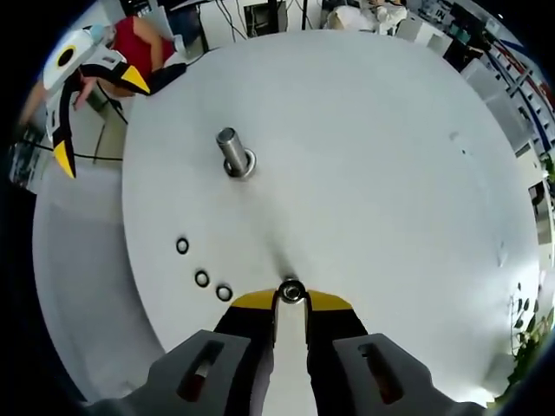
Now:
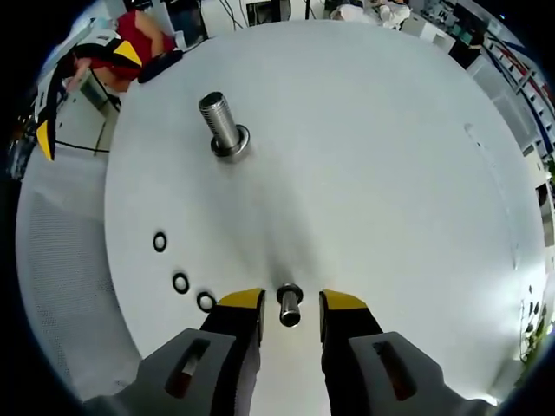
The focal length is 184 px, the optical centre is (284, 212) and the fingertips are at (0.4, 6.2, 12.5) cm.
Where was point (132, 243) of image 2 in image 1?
[155, 248]
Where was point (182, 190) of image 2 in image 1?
[199, 202]
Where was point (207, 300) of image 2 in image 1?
[224, 291]
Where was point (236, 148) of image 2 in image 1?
[245, 170]
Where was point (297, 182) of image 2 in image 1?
[296, 196]
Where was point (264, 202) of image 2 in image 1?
[269, 213]
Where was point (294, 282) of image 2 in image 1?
[298, 280]
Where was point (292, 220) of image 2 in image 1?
[294, 228]
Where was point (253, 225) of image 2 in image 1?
[262, 232]
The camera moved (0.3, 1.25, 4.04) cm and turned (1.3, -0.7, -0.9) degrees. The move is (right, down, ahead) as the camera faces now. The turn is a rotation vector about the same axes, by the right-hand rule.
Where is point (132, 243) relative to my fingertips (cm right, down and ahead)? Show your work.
Match in image 1: (155, 248)
Lens distortion: too large to triangulate
Estimated depth ~ 14.4 cm
Right of the camera ~ -16.1 cm
Down from the camera ~ 3.4 cm
From the fingertips = (right, down, depth) - fingertips = (-16.1, 3.4, 14.4) - (0.4, 6.2, 12.5) = (-16.5, -2.8, 1.9) cm
If I closed now, would that point be between the fingertips? no
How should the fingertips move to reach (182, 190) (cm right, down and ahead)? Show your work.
Match in image 1: (199, 202)
Lens distortion: too large to triangulate
Estimated depth ~ 15.6 cm
Right of the camera ~ -9.7 cm
Down from the camera ~ -2.1 cm
From the fingertips = (right, down, depth) - fingertips = (-9.7, -2.1, 15.6) - (0.4, 6.2, 12.5) = (-10.1, -8.3, 3.1) cm
If I closed now, would that point be between the fingertips? no
